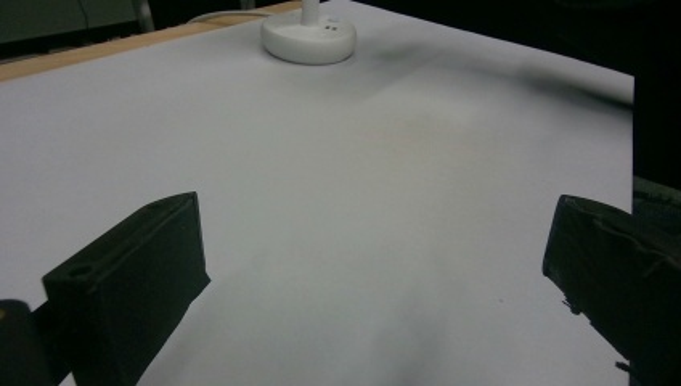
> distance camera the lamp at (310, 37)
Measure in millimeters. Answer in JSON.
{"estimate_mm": 393}
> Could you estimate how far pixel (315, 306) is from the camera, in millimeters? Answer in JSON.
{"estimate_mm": 174}
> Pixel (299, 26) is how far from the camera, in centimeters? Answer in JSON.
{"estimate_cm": 41.5}
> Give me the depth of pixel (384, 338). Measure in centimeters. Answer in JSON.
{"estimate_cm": 16.4}
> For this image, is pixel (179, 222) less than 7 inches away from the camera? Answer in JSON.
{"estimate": true}
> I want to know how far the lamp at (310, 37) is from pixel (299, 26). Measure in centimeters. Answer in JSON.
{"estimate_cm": 3.5}
